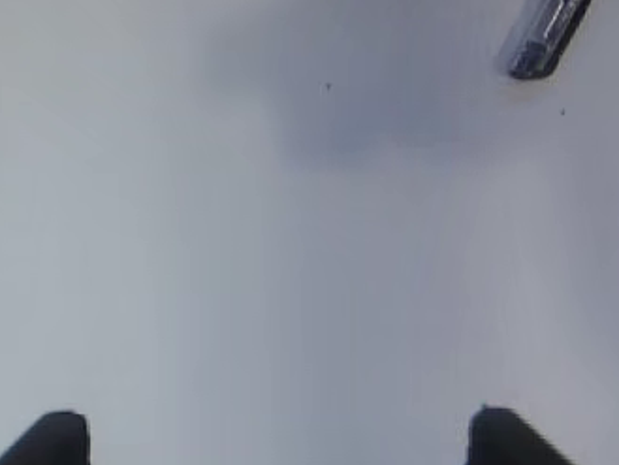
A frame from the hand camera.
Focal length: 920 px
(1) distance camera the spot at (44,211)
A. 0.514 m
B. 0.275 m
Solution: B
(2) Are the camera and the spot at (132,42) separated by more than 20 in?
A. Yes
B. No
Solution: B
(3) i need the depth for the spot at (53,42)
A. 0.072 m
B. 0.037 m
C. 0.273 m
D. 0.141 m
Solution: C
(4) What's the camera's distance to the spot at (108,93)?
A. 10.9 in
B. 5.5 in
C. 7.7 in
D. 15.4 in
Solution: A
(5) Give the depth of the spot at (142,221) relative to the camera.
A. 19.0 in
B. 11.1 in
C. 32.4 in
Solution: B
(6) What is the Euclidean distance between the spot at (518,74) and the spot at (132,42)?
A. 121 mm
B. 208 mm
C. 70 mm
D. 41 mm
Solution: A
